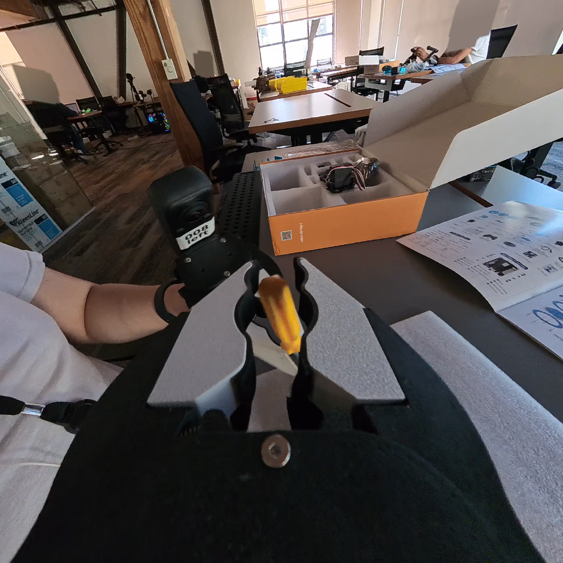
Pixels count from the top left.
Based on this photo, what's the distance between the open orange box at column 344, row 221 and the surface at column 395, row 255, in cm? ~11.1 centimeters
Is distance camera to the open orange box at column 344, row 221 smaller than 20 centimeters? no
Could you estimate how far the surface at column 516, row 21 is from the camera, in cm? ~303.1 centimeters
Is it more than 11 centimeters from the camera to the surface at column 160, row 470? no
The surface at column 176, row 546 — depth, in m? ~0.039 meters
